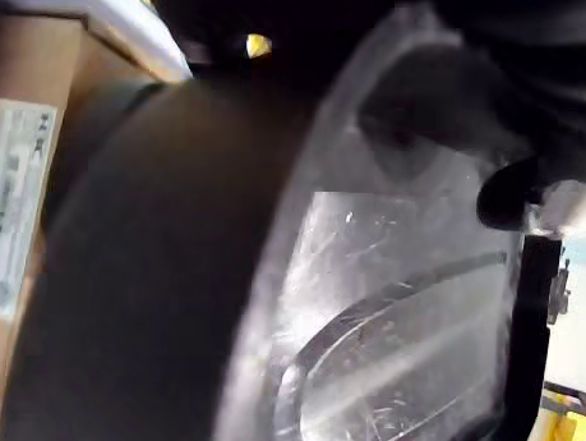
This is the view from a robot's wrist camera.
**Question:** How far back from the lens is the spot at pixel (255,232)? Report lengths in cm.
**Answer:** 7.8 centimetres from the camera.

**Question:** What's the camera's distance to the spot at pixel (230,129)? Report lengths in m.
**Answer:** Estimated at 0.098 metres.

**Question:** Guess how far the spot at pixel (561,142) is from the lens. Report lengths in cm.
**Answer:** It's 7.4 centimetres away.

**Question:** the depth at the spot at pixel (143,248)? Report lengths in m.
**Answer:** It's 0.082 metres away.

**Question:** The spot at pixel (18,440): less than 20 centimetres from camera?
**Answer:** Yes.

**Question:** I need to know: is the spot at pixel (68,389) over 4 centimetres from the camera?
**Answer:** Yes.

